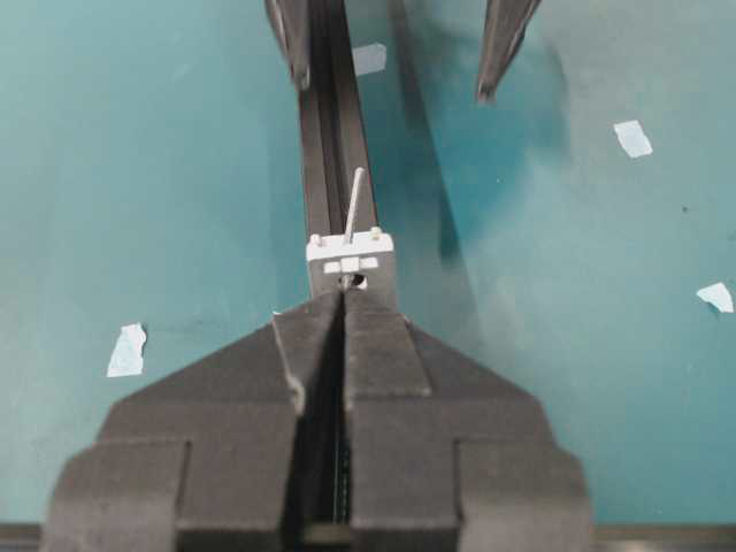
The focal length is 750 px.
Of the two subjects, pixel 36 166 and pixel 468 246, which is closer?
pixel 468 246

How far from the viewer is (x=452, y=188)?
0.854 ft

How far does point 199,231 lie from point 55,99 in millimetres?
101

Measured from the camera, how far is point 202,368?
0.092 meters

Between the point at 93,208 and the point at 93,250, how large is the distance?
0.020m

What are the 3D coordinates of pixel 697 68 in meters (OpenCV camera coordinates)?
(0.131, -0.086, 0.293)

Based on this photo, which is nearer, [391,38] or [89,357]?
[89,357]

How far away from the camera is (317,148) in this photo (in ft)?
0.726

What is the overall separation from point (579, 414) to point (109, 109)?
21.2 cm

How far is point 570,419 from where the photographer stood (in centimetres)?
20.4

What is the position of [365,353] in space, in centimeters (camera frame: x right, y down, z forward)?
(0.0, 0.9, 10.1)

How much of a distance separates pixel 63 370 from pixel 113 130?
0.108 metres

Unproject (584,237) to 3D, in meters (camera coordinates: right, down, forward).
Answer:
(0.072, -0.016, 0.243)

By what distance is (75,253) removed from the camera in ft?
0.822

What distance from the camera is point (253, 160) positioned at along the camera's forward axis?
27.4cm

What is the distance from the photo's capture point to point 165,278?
242 millimetres

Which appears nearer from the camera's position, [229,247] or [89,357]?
[89,357]

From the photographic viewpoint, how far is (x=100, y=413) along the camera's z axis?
21.3cm

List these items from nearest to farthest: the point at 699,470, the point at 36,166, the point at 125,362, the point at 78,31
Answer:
the point at 699,470 < the point at 125,362 < the point at 36,166 < the point at 78,31

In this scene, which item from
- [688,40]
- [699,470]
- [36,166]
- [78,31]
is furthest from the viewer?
[78,31]

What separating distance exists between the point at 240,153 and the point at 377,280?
118mm

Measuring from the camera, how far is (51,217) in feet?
0.857

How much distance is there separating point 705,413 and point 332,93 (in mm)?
146
